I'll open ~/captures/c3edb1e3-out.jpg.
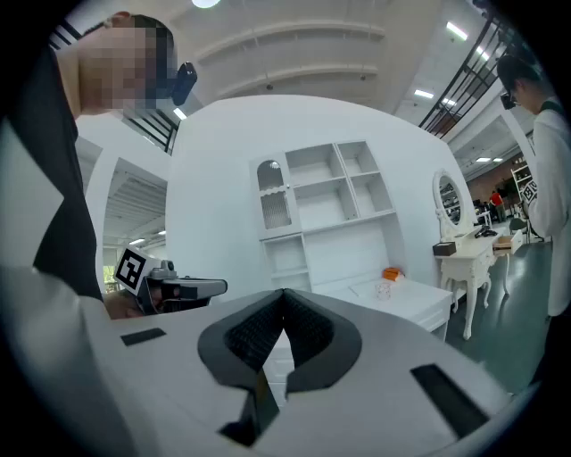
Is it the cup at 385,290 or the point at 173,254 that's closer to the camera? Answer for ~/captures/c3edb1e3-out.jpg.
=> The cup at 385,290.
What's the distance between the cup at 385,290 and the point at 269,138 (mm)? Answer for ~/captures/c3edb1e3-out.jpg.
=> 1641 millimeters.
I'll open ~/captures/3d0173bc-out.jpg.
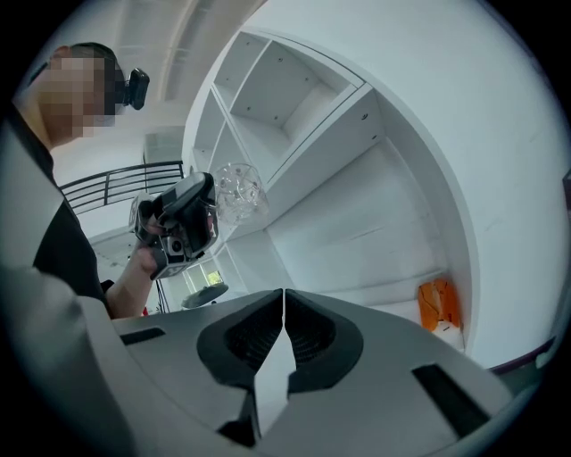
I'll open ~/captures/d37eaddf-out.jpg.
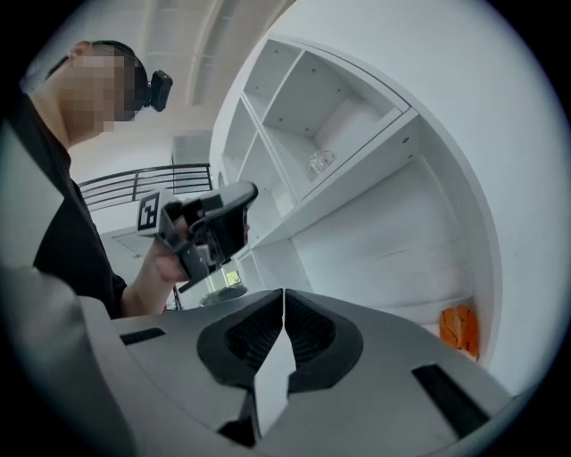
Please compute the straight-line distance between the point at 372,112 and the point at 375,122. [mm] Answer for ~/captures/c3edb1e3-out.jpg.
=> 196 millimeters.
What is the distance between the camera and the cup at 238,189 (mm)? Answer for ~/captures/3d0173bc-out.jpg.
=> 201 millimeters.
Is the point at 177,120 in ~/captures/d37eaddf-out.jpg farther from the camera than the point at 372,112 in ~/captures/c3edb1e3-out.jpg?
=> Yes.
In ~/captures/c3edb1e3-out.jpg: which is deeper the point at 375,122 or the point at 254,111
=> The point at 254,111.
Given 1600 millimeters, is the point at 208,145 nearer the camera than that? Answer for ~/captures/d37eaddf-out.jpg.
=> No.
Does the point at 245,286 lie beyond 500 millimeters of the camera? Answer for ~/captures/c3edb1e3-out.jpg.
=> Yes.
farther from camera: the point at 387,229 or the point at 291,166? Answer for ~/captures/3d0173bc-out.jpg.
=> The point at 387,229.
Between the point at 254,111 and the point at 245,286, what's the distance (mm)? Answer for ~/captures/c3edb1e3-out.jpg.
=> 2016 millimeters.
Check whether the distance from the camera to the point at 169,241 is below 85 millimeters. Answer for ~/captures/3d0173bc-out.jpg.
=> No.
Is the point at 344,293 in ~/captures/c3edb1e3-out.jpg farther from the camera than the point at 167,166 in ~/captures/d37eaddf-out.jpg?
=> No.
